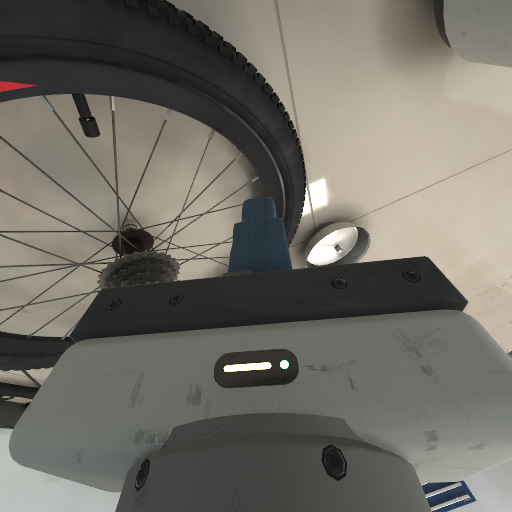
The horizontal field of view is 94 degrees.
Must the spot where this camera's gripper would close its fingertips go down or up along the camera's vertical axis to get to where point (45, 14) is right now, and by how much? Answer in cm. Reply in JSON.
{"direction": "up", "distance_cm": 10.5}

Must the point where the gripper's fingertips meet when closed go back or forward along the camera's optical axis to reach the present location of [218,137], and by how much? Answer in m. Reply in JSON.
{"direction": "forward", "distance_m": 0.169}

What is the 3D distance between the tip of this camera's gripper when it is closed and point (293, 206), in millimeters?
216

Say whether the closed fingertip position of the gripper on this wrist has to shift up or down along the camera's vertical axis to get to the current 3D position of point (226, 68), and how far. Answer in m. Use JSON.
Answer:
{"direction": "up", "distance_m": 0.121}

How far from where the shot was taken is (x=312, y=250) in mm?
530

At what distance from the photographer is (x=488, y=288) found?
40.80 inches

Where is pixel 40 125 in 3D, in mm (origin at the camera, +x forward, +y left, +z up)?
(271, 246, 149)

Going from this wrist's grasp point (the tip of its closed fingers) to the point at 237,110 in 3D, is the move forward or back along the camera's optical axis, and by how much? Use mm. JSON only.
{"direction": "forward", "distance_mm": 63}

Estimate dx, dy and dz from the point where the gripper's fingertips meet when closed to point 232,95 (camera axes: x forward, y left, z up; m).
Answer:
(0.047, 0.023, 0.110)

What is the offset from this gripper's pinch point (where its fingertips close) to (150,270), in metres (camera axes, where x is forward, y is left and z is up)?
(0.132, 0.132, -0.048)

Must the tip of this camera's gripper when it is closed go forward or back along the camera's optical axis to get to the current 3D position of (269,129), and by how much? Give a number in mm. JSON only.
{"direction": "forward", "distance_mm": 88}

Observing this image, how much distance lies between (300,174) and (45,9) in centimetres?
26.0

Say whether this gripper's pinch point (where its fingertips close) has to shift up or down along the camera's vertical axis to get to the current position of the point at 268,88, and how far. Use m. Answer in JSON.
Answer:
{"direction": "up", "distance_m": 0.131}

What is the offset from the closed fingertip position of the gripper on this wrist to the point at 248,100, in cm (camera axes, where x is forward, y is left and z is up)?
(5.6, 0.9, 11.1)

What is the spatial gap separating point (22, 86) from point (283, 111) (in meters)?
0.212

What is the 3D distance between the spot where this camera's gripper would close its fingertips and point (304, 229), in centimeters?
35.0

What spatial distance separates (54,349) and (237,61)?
47.3 cm

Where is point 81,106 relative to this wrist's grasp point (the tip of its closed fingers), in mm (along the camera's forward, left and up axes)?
(22, 136, 85)

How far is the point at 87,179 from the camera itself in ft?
1.059

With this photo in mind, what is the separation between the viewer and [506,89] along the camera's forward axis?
395 millimetres
